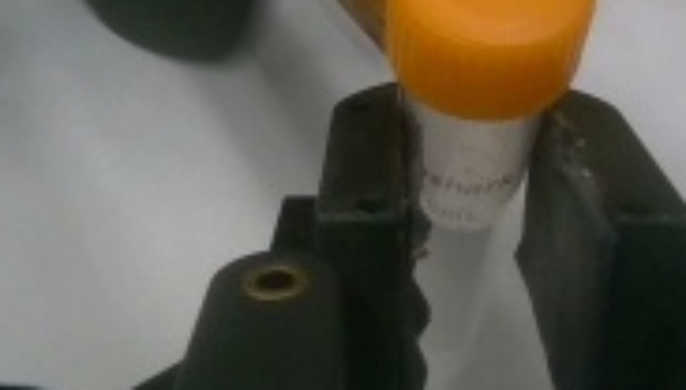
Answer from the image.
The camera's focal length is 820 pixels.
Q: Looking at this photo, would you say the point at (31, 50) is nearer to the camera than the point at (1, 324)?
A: Nope
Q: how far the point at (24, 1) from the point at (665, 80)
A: Just about 22.3 centimeters.
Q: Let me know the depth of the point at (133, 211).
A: Somewhere near 24.2 centimeters.
